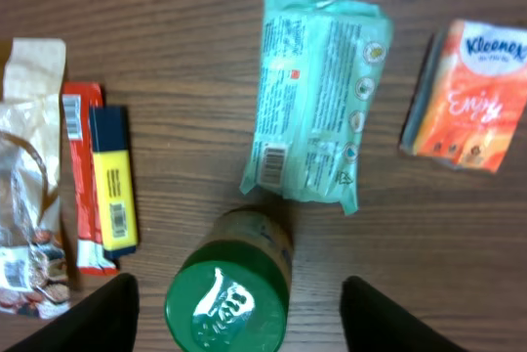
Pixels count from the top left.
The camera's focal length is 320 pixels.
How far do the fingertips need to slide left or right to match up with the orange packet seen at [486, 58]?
0.129 metres to the right
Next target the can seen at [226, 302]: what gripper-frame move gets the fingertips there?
0.008 metres to the left / 0.053 metres down / 0.045 metres forward
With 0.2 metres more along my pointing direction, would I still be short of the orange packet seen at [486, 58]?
no
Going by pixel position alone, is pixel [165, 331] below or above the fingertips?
below
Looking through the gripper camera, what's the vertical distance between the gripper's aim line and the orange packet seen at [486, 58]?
0.058 metres up
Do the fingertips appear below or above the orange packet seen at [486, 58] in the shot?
below
